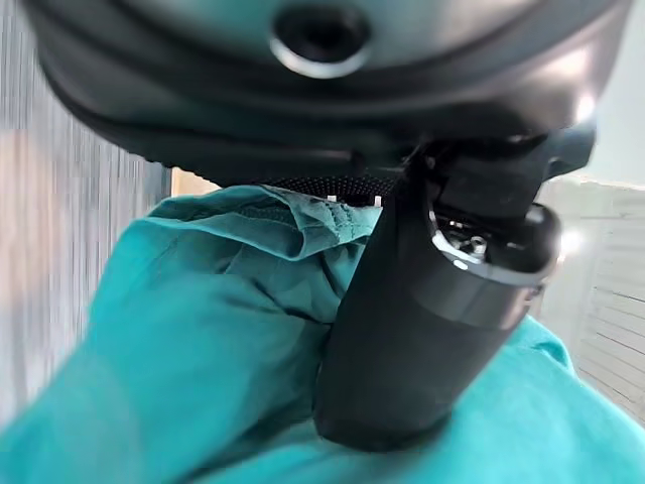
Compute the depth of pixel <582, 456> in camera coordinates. About 8.3 cm
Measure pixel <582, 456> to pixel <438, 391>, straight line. About 4.9 cm
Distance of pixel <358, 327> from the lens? About 7.8 cm
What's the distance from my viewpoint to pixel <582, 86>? About 4.7 cm
